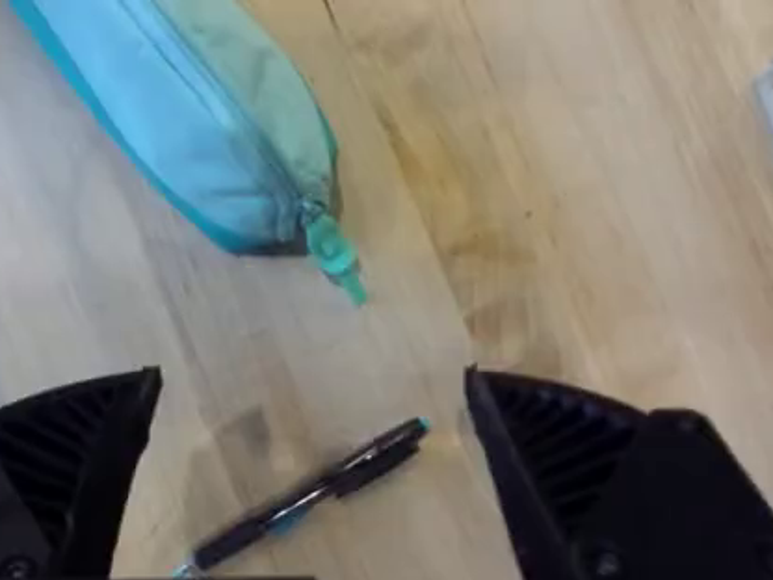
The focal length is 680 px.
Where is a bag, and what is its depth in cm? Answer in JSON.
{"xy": [190, 84], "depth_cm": 26.2}
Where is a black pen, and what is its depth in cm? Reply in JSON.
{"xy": [387, 452], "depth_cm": 32.8}
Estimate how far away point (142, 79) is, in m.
0.278
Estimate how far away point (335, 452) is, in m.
0.338
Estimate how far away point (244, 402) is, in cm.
34.3
